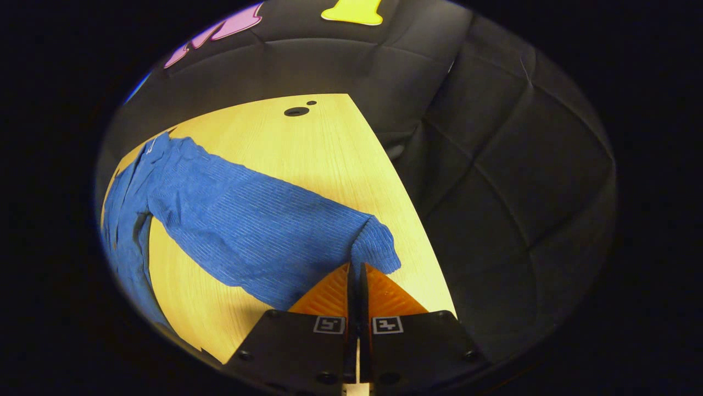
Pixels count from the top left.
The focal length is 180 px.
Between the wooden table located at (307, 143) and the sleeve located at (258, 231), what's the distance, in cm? 16.7 cm.
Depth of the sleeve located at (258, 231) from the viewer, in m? 0.143 m.
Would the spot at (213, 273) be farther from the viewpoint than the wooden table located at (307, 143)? No.
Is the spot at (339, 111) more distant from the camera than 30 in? No.
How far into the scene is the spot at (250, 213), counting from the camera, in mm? 152 mm.
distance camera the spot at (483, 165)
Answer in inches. 14.8 in.
